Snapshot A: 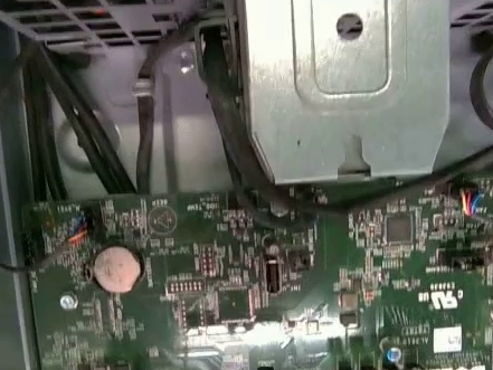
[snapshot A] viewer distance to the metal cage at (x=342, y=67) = 10.7 centimeters
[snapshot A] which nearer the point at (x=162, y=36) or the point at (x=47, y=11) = the point at (x=47, y=11)
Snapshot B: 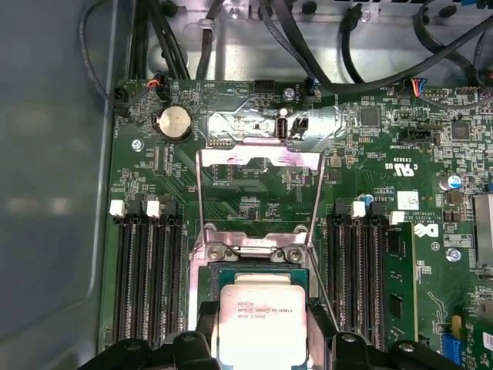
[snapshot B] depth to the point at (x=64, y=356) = 15.0 centimeters
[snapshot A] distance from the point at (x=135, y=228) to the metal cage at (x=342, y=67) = 11.8 centimeters
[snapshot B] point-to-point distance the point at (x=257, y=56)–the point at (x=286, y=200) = 10.5 centimeters
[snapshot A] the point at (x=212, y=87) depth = 11.8 centimeters
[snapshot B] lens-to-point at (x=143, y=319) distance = 17.7 centimeters
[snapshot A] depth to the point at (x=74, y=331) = 19.1 centimeters
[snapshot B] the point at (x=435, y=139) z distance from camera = 19.2 centimeters
